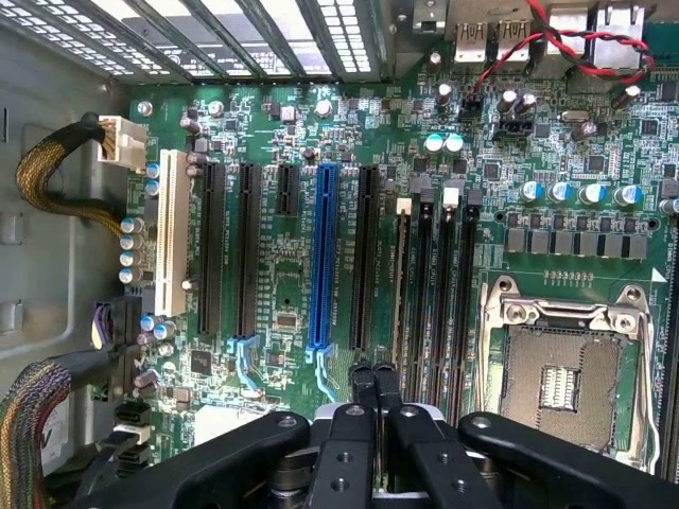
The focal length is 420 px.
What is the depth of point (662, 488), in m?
0.075
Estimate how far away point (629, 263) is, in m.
0.188
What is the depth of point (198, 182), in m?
0.223
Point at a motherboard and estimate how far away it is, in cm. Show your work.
Location: (474, 241)
Endpoints: (125, 258), (671, 269)
Size in pixels = √((671 − 125)² + (269 − 258)²) = 546 px
Physical size ≈ 26.7 cm
Distance = focal length × physical size ÷ size in pixels = 420 × 26.7 ÷ 546 = 20.5 cm
